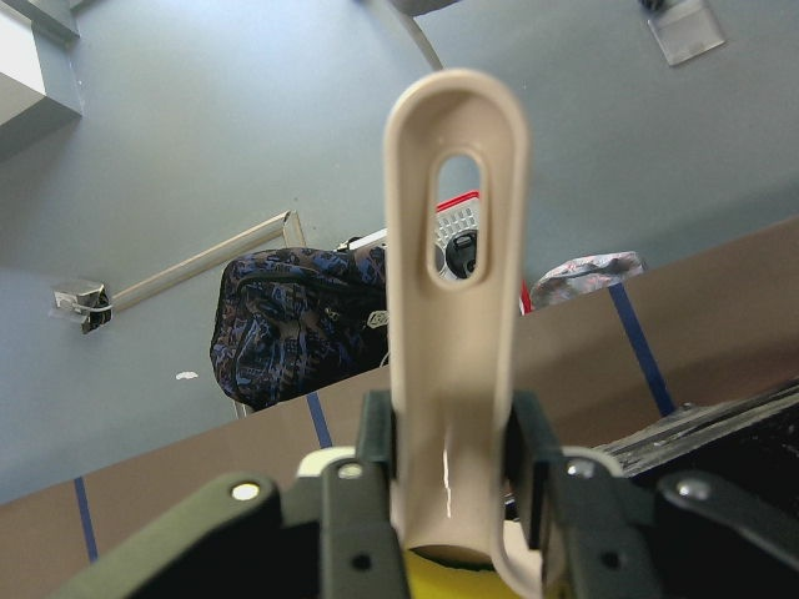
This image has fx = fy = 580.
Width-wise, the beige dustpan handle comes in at 3 cm.
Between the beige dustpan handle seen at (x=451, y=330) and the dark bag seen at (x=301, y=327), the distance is 98 cm.
